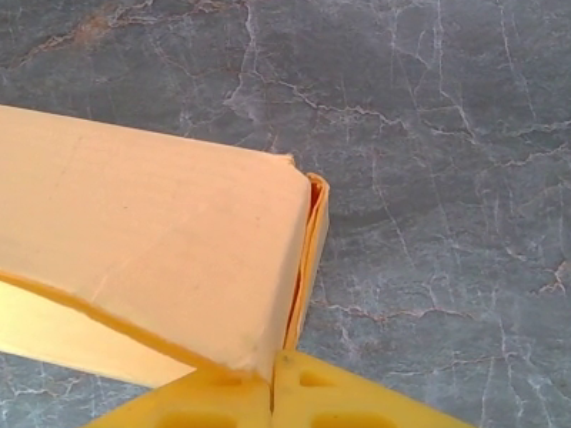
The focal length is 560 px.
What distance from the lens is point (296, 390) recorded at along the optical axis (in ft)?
0.257

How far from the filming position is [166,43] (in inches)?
8.17

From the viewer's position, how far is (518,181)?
0.197m

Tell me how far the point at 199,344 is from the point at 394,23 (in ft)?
0.526

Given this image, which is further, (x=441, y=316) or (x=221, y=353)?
(x=441, y=316)

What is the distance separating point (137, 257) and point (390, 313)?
0.129 meters

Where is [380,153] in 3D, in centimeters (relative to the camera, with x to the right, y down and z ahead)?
(3.4, -2.2, 20.0)

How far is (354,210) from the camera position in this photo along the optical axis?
20.0cm

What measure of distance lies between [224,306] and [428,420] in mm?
32

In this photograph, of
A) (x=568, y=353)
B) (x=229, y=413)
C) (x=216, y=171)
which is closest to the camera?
(x=229, y=413)

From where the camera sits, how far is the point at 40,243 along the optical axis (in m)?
0.086

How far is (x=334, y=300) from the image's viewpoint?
199 mm

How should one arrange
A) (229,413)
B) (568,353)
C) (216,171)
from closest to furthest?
(229,413), (216,171), (568,353)

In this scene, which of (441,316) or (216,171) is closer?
(216,171)

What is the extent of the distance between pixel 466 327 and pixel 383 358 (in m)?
0.030

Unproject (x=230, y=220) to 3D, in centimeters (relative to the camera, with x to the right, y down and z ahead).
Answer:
(-0.9, 0.1, 9.2)

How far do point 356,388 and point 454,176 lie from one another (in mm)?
135

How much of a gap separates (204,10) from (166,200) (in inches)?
5.41

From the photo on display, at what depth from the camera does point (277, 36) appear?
20.5 cm

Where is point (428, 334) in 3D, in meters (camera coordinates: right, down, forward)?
(0.049, 0.041, 0.197)

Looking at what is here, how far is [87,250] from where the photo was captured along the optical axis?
0.283ft

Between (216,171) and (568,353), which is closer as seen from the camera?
(216,171)

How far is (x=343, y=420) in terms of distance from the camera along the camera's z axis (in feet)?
0.242
